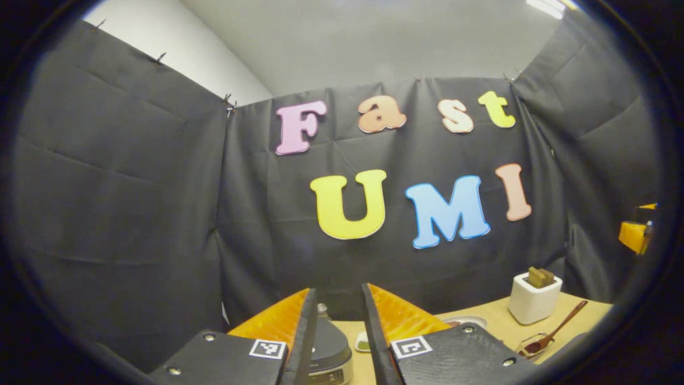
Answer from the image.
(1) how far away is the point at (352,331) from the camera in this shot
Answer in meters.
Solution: about 0.667m
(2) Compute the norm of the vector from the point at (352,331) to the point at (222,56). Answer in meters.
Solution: about 2.870m
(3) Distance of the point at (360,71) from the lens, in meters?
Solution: about 2.499m
